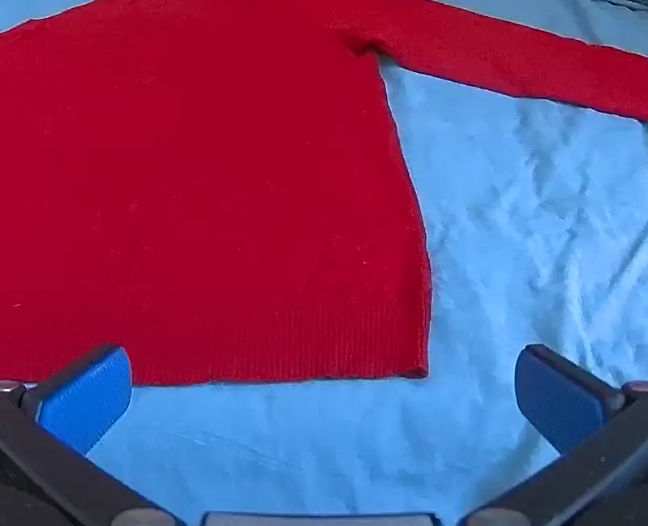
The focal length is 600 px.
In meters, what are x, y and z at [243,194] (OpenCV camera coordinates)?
(-0.057, -0.049, 0.425)

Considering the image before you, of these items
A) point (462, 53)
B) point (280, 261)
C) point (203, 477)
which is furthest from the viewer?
point (462, 53)

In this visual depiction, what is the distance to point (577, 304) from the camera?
1.185ft

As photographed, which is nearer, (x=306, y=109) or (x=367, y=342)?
(x=367, y=342)

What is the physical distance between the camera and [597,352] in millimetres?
337

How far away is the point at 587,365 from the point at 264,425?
0.625ft

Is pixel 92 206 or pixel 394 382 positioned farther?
pixel 92 206

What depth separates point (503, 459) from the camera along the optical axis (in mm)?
295

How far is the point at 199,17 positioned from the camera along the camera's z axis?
628mm

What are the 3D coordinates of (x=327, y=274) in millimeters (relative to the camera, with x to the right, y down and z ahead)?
(2, 7, 375)

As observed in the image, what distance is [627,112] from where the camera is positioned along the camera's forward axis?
1.633 feet

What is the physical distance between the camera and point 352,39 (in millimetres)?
585

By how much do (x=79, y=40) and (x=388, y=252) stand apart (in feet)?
1.468

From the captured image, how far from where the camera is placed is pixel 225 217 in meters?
0.406

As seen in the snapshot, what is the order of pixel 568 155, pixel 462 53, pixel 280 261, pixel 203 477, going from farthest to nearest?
pixel 462 53, pixel 568 155, pixel 280 261, pixel 203 477

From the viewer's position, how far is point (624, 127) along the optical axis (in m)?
0.489

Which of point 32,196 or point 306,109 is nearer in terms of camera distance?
point 32,196

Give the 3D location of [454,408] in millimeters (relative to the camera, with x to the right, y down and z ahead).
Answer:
(71, 80, 317)

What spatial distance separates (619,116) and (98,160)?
0.461 meters

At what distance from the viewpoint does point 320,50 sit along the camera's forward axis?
0.572 meters

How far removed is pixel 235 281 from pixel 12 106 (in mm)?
321

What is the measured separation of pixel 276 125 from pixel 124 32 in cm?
26.1

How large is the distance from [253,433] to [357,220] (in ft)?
0.547
